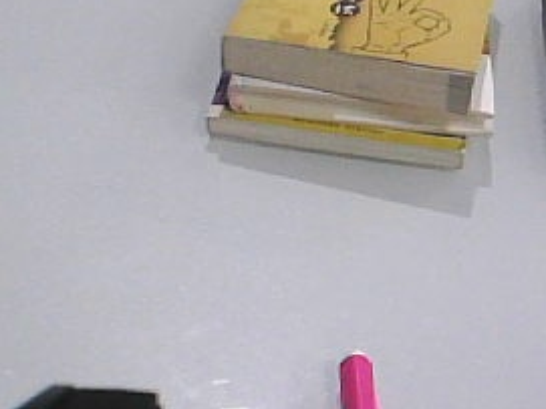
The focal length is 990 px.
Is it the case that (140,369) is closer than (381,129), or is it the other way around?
(140,369)

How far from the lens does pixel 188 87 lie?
2.072 ft

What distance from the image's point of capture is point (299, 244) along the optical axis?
532 millimetres

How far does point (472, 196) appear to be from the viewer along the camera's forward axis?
566 mm

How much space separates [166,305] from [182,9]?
272 mm

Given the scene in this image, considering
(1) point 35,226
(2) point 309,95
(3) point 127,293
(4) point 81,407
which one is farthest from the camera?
(2) point 309,95

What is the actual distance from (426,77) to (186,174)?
146mm

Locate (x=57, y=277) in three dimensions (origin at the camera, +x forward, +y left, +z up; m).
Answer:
(0.508, 0.106, -0.036)

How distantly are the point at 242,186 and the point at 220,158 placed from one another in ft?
0.089

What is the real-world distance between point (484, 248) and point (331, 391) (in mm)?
132

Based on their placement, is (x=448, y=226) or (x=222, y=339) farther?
(x=448, y=226)

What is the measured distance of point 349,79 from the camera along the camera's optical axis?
22.17 inches

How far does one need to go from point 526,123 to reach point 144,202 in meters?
0.246

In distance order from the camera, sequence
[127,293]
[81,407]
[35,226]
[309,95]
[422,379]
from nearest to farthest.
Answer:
[81,407], [422,379], [127,293], [35,226], [309,95]

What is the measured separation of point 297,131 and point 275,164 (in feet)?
0.076

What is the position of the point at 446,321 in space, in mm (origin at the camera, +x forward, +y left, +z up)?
(495, -88, -59)

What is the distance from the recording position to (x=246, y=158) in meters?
0.583

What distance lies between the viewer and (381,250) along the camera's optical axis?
0.531m

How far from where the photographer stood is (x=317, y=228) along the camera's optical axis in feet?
1.776

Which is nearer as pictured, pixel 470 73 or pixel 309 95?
pixel 470 73

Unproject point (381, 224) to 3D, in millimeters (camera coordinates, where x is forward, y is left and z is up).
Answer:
(546, -60, -11)

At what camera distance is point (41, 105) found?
0.611 m

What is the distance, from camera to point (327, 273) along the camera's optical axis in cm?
51.7
